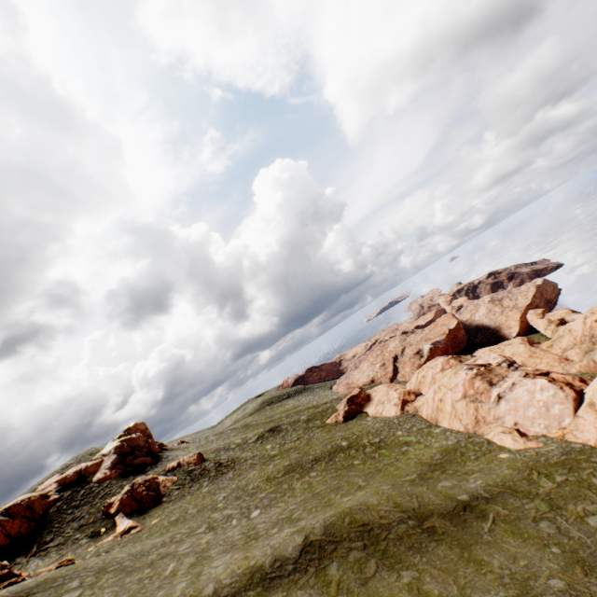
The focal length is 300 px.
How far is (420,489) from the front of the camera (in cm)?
2155

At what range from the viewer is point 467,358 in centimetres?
4966

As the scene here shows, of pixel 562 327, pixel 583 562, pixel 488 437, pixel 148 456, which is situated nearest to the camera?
pixel 583 562

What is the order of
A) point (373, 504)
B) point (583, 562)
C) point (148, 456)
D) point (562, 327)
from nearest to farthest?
point (583, 562) < point (373, 504) < point (148, 456) < point (562, 327)

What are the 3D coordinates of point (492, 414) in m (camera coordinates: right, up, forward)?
(20.12, -12.07, 31.03)

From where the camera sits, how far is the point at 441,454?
92.2ft

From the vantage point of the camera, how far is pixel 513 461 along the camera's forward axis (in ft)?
76.7

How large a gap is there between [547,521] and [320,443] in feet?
96.1

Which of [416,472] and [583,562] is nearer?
[583,562]

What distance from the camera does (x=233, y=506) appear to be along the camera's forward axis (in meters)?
30.5

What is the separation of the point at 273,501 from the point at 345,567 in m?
15.8

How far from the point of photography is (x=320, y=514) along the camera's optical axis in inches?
845

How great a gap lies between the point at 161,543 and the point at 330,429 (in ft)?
98.7

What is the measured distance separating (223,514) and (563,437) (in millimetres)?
31379

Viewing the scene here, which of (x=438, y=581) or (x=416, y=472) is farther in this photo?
(x=416, y=472)

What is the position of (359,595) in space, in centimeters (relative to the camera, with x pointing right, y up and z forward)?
(280, -1361, 1367)

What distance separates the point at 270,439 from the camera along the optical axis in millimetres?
50938

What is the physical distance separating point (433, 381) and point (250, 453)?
31.7m

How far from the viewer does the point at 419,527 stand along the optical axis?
57.0ft

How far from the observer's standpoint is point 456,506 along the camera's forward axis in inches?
733

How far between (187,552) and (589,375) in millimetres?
47208

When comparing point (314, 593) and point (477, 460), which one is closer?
point (314, 593)

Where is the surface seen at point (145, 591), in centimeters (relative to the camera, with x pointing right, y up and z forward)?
(-851, -1637, 1666)
